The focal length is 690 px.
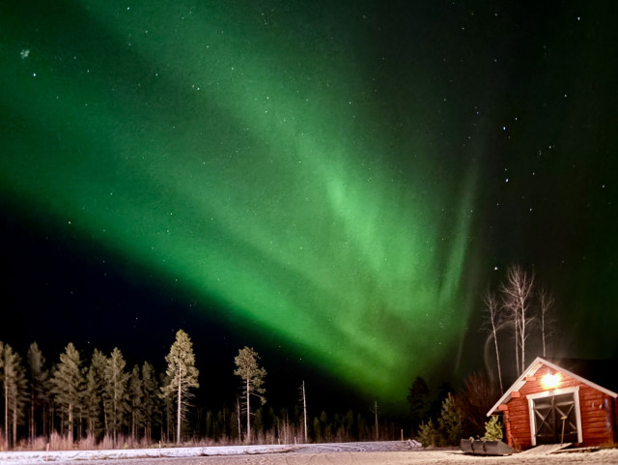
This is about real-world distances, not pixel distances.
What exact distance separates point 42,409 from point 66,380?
12995 millimetres

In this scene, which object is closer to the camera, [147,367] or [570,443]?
[570,443]

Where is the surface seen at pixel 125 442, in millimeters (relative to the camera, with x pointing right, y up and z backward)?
(-16467, -18758, -61375)

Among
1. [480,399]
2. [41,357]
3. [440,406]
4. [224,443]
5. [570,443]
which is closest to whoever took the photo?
[570,443]

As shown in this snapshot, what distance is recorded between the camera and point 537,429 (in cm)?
3192

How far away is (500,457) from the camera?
94.9ft

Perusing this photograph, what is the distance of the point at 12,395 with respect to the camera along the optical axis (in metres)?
58.7

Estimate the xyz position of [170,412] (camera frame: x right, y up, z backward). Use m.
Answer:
(-15.23, -19.75, -75.38)

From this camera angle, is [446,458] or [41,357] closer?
[446,458]

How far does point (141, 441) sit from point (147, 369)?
7.48 m

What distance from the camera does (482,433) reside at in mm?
41812

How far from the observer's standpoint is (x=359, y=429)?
69625mm

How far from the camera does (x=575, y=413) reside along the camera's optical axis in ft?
96.0

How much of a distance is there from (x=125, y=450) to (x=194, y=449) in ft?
15.6

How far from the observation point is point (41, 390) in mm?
64125

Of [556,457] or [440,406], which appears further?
[440,406]

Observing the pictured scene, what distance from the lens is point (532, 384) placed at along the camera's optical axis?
1284 inches

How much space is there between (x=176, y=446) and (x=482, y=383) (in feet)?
74.6

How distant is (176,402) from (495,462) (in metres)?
54.2

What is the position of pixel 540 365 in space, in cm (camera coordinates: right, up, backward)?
(1075, -619, -3186)

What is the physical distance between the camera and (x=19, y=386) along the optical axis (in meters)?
61.8

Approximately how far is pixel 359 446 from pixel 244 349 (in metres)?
17.4

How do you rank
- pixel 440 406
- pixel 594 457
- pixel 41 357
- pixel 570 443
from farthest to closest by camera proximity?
pixel 440 406 > pixel 41 357 > pixel 570 443 > pixel 594 457
